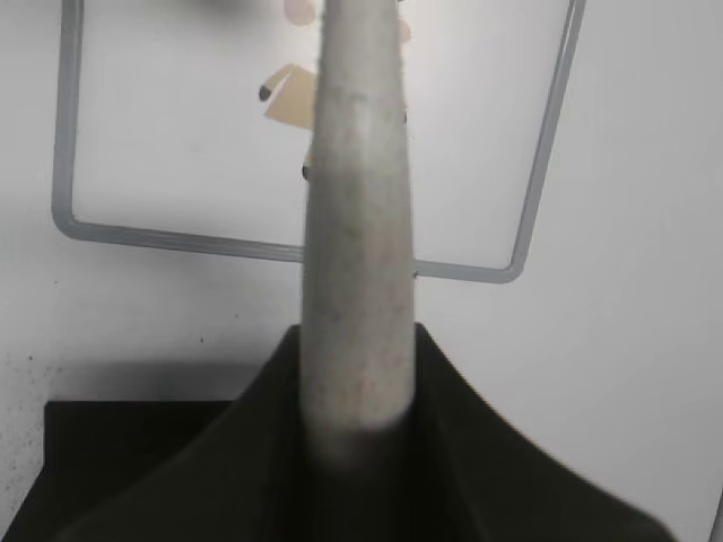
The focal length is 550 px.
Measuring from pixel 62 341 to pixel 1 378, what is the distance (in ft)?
0.11

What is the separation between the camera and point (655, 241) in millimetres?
307

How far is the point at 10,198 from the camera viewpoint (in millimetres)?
242

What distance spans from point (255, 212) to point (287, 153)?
3.1cm

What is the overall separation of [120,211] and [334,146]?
194 mm

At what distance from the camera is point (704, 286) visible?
320mm

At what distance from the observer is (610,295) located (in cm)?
31.0

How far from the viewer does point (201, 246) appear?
0.26 meters

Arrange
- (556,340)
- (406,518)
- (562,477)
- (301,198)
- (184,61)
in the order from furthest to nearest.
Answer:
(556,340)
(301,198)
(184,61)
(406,518)
(562,477)

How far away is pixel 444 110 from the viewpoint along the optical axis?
0.26m

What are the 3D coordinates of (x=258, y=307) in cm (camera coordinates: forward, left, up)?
(27.5, 5.2, -2.9)

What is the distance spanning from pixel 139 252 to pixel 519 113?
0.631ft

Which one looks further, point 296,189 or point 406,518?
point 296,189

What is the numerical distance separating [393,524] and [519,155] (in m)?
0.22

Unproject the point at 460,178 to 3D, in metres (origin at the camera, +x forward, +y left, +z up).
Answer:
(0.273, -0.048, 0.035)

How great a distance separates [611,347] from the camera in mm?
318

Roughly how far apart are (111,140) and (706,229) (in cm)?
31.0

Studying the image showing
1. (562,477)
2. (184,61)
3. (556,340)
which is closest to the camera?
(562,477)

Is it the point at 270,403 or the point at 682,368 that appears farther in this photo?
the point at 682,368

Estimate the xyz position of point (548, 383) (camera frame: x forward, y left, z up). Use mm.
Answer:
(316, -105, -76)

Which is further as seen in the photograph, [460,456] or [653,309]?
[653,309]

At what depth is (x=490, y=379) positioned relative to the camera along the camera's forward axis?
1.012 ft

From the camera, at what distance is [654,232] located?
1.002 feet
